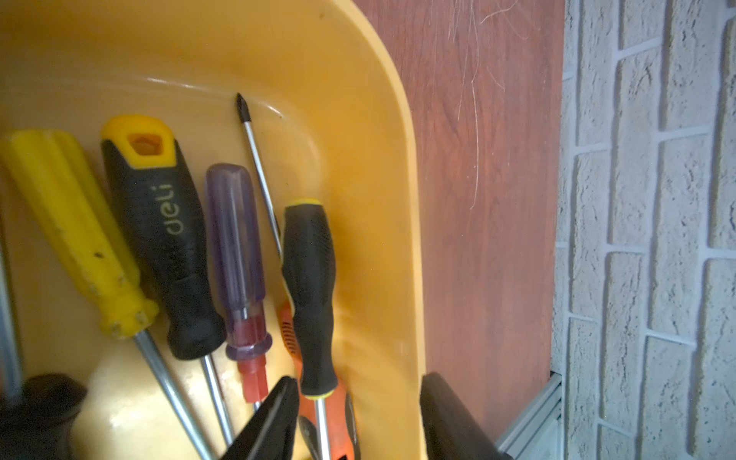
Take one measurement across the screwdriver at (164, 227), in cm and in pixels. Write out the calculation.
Physical size: about 11.8 cm
Endpoints: (125, 115), (223, 398)
Size in the image = sqrt((223 - 125)^2 + (398 - 115)^2) = 299 px
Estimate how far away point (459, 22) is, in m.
0.228
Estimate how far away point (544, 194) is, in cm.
36.9
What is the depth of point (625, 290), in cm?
38.5
